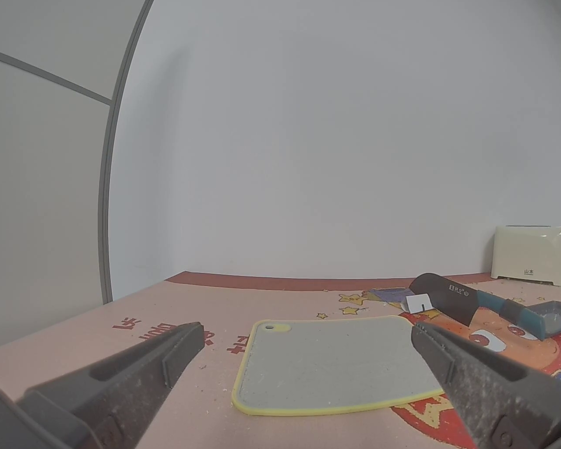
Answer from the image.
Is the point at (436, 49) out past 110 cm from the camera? Nope.
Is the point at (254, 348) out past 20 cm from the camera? Yep.
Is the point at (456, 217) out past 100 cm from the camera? Nope.
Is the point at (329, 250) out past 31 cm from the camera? Yep.
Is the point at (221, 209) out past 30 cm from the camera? Yep.
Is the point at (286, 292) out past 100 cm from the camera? Nope.
